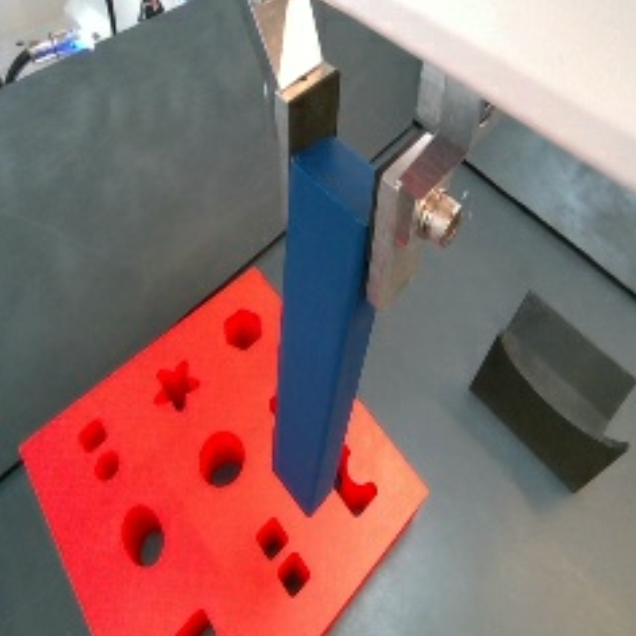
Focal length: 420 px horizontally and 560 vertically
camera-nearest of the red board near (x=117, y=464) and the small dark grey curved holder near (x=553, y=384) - The red board.
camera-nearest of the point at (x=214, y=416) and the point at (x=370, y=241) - The point at (x=370, y=241).
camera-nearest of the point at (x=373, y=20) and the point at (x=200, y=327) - The point at (x=373, y=20).
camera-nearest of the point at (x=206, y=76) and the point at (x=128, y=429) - The point at (x=128, y=429).
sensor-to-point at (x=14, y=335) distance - 14.0 inches.
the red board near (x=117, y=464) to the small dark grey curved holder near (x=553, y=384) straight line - 16.8 inches.
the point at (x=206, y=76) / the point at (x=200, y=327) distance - 8.1 inches.
